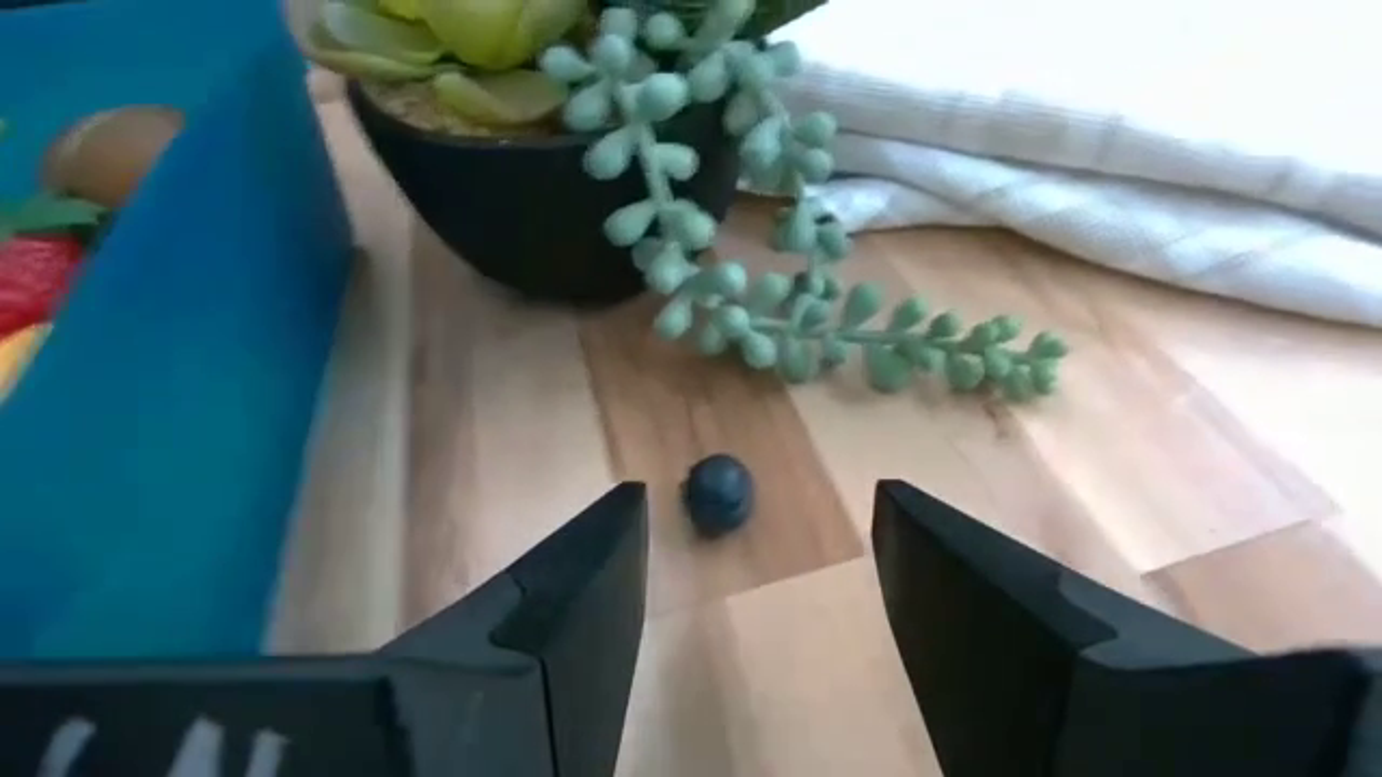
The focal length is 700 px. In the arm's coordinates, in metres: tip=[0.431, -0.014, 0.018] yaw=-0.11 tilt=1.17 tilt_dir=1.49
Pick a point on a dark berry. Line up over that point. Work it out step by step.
Dark berry: pixel (720, 491)
Going straight down, the gripper lands at: (775, 602)
Offset right in the image ~ -0.009 m
Offset up in the image ~ 0.017 m
Image right, in the arm's axes = (cos(yaw), sin(yaw)) = (cos(-0.11), sin(-0.11)) = (0.994, -0.110)
Image up, in the arm's axes = (-sin(yaw), cos(yaw)) = (0.110, 0.994)
Move = offset right * image right + offset up * image up = -0.009 * (0.994, -0.110) + 0.017 * (0.110, 0.994) = (-0.007, 0.018) m
Target = tip + move = (0.431, -0.014) + (-0.007, 0.018) = (0.424, 0.004) m
Length of the move = sqrt((-0.007)**2 + 0.018**2) = 0.019 m
Lined up already (within 0.02 m)? 0.019 < 0.02, so yes
